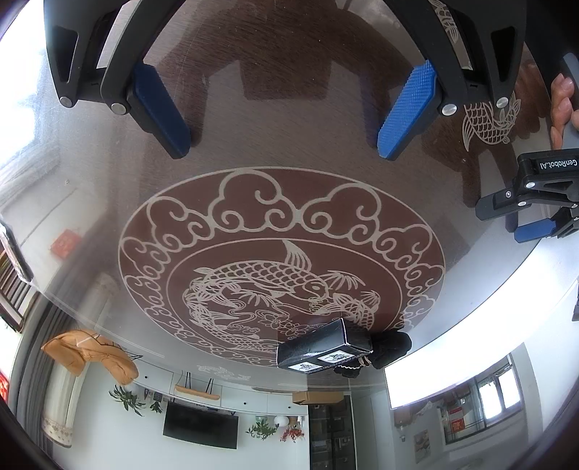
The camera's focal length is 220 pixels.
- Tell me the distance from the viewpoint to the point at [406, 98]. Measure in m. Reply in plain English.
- 0.073 meters from the camera.
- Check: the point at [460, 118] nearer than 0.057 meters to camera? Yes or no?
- no
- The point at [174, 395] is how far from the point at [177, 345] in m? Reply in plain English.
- Straight line: 2.457 meters.
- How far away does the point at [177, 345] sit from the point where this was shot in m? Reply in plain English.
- It's 0.285 meters away.
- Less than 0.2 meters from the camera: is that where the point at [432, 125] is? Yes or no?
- yes
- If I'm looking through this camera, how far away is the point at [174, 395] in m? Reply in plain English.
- The camera is 1.665 meters from the point at [174, 395].
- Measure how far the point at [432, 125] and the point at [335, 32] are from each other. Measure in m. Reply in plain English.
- Looks like 0.077 meters.
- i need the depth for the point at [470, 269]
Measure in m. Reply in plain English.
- Its depth is about 0.182 meters.
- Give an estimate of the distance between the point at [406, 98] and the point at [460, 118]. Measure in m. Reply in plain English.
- I'd say 0.066 meters.
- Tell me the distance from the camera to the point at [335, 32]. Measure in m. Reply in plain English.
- I'd say 0.078 meters.
